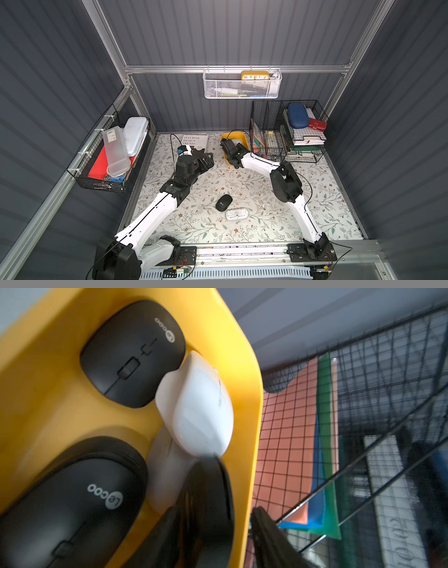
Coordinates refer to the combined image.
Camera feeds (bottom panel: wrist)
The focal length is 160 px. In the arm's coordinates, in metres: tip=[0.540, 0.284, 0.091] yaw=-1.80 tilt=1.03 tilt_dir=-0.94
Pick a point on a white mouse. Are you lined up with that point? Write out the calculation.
White mouse: at (199, 409)
Where the gripper would land if lowered vertically: (180, 504)
Gap right in the picture ≈ -0.014 m, ignoring height (the point only appears right of the landing spot because of the viewpoint)
Gap up in the picture ≈ 0.060 m
Picture right, in the arm's axes = (cos(yaw), sin(yaw)) = (cos(-1.80), sin(-1.80)) = (-0.227, -0.974)
Picture up, in the arm's axes = (-sin(yaw), cos(yaw)) = (0.974, -0.227)
Move = gap right × picture right + gap up × picture up = -0.014 × (-0.227, -0.974) + 0.060 × (0.974, -0.227) = (0.062, 0.000) m
New position = tip + move = (0.540, 0.284) + (0.062, 0.000) = (0.602, 0.284) m
Distance to move = √(0.062² + 0.000²) = 0.062 m
Lined up (within 0.02 m)? 0.062 ≥ 0.02, so no
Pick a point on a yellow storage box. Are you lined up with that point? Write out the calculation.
Yellow storage box: at (248, 385)
Where the gripper would land if lowered vertically: (180, 504)
Gap right in the picture ≈ 0.070 m
Gap up in the picture ≈ 0.114 m
Picture right, in the arm's axes = (cos(yaw), sin(yaw)) = (cos(-1.80), sin(-1.80)) = (-0.227, -0.974)
Picture up, in the arm's axes = (-sin(yaw), cos(yaw)) = (0.974, -0.227)
Move = gap right × picture right + gap up × picture up = 0.070 × (-0.227, -0.974) + 0.114 × (0.974, -0.227) = (0.095, -0.094) m
New position = tip + move = (0.540, 0.284) + (0.095, -0.094) = (0.635, 0.190) m
Distance to move = √(0.095² + (-0.094)²) = 0.134 m
Lined up (within 0.02 m)? 0.134 ≥ 0.02, so no
